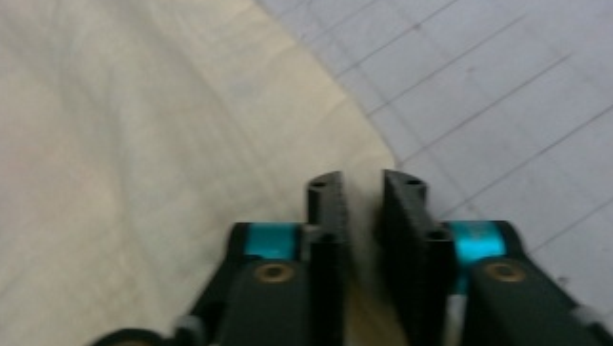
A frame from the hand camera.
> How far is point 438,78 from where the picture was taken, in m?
0.127 meters from the camera.
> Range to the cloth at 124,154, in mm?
I'd estimate 138 millimeters.
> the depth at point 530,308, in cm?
It's about 5.8 centimeters away.
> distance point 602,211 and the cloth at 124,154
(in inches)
~5.5 inches
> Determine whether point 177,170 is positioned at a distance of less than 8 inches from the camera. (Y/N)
Y
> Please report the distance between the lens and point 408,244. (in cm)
7.8 centimeters from the camera.
